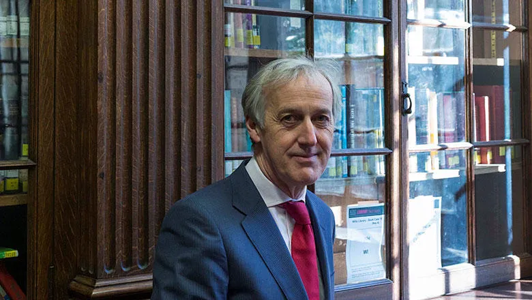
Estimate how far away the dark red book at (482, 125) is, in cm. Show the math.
Opposite edges: (481, 95), (484, 163)
Actual size: about 32.7 cm
Size in pixels = sqrt((484 - 481)^2 + (163 - 95)^2) = 68 px
Focal length: about 620 px
Distance from the camera = focal length * actual size / size in pixels = 620 * 32.7 / 68 = 298.1 cm
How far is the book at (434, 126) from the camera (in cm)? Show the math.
Opposite edges: (432, 91), (434, 170)
Actual size: about 35.9 cm
Size in pixels = sqrt((434 - 432)^2 + (170 - 91)^2) = 79 px
Distance from the camera = focal length * actual size / size in pixels = 620 * 35.9 / 79 = 281.7 cm
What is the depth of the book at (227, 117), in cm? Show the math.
Opposite edges: (227, 90), (228, 152)
Actual size: about 22.8 cm
Size in pixels = sqrt((228 - 227)^2 + (152 - 90)^2) = 62 px
Distance from the camera = focal length * actual size / size in pixels = 620 * 22.8 / 62 = 228.0 cm
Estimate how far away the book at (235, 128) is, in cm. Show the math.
Opposite edges: (236, 98), (236, 151)
Actual size: about 19.6 cm
Size in pixels = 151 - 98 = 53 px
Distance from the camera = focal length * actual size / size in pixels = 620 * 19.6 / 53 = 229.3 cm
